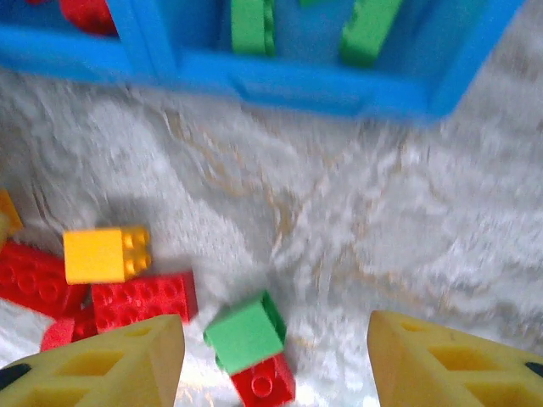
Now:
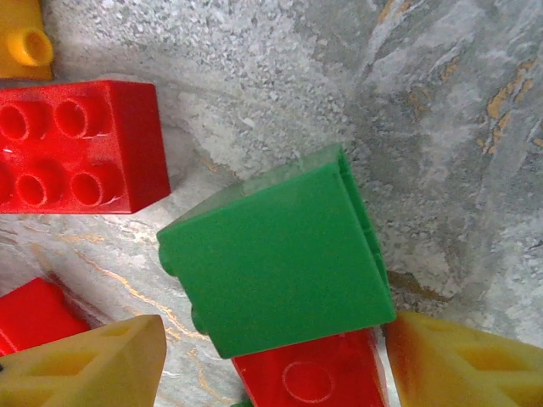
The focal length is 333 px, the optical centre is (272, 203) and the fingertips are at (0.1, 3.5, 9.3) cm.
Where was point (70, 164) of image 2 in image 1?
[164, 306]
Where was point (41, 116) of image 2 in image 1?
[154, 289]
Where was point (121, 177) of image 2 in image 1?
[184, 308]
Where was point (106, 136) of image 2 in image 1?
[179, 294]
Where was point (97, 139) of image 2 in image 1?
[176, 296]
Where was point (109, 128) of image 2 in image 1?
[180, 291]
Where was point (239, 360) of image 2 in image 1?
[233, 378]
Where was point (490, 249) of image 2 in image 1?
[326, 323]
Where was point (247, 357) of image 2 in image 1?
[237, 377]
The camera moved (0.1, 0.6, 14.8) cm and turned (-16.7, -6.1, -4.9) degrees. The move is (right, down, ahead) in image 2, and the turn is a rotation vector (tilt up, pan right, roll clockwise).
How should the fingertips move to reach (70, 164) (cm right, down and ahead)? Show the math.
In image 1: (164, 306)
Lens distortion: small
Corrected for the turn = (164, 306) rotated by (16.7, 6.1, 4.9) degrees = (202, 197)
Disparity in x = 202 - 70 = 132 px
Pixels from centre = 202 - 272 = -70 px
Depth = (focal length · move right - pixels from centre · move ahead) / disparity = (333 · 0.1 - (-70) · 14.8) / 132 = (33.3 - (-1036)) / 132 = 1069.3 / 132 = 8.1 cm
Right of the camera = (x - centre x) · depth / focal length = (70 - 272) · 8.1 / 333 = -4.9 cm
Down from the camera = (y - centre y) · depth / focal length = (164 - 203) · 8.1 / 333 = -0.9 cm
From the fingertips = (right, down, depth) - fingertips = (-4.9, -0.9, 8.1) - (0.1, 3.5, 9.3) = (-5.0, -4.4, -1.2) cm
If I closed now, would that point be between the fingertips? no
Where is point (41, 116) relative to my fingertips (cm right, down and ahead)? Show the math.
In image 1: (154, 289)
Lens distortion: small
Corrected for the turn = (154, 289) rotated by (16.7, 6.1, 4.9) degrees = (193, 181)
Disparity in x = 193 - 41 = 152 px
Pixels from centre = 193 - 272 = -79 px
Depth = (focal length · move right - pixels from centre · move ahead) / disparity = (333 · 0.1 - (-79) · 14.8) / 152 = (33.3 - (-1169.2)) / 152 = 1202.5 / 152 = 7.9 cm
Right of the camera = (x - centre x) · depth / focal length = (41 - 272) · 7.9 / 333 = -5.5 cm
Down from the camera = (y - centre y) · depth / focal length = (116 - 203) · 7.9 / 333 = -2.1 cm
From the fingertips = (right, down, depth) - fingertips = (-5.5, -2.1, 7.9) - (0.1, 3.5, 9.3) = (-5.6, -5.6, -1.4) cm
If I closed now, would that point be between the fingertips? no
